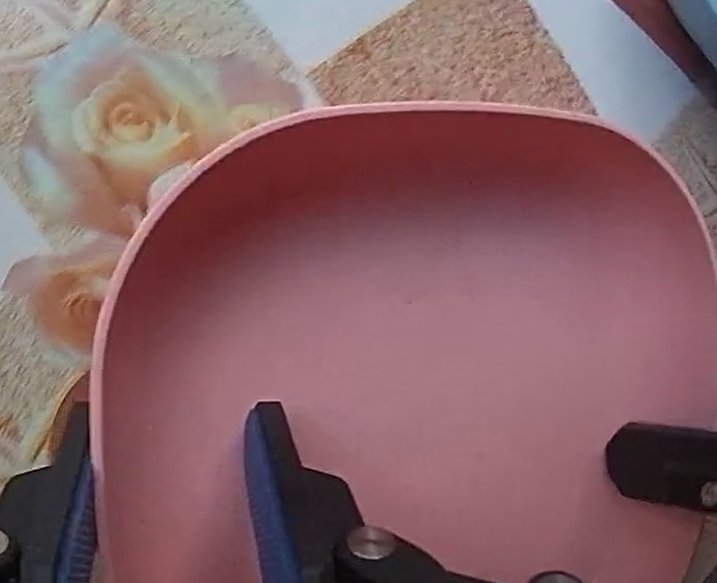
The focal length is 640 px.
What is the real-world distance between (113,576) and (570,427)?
11.5 cm

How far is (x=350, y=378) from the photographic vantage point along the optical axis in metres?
0.14

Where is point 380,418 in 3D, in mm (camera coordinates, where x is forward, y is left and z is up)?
(143, -6, -28)

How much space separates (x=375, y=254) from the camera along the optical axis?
0.14 meters

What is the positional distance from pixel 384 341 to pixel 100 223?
0.07 m

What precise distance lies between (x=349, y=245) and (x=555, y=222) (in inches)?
2.14

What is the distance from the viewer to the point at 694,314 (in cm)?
15.3

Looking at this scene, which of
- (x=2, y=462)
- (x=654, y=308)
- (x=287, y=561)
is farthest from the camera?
(x=654, y=308)

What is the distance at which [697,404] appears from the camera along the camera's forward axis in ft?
0.50

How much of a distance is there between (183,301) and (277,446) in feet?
0.12

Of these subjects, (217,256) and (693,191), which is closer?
(217,256)

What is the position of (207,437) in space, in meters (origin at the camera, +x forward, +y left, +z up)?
(0.127, 0.030, -0.030)

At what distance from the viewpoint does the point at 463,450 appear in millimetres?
150

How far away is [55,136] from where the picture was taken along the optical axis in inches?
4.73

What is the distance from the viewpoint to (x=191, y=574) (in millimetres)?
122

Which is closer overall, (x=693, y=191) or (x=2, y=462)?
(x=2, y=462)

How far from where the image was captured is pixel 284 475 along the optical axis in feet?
0.33
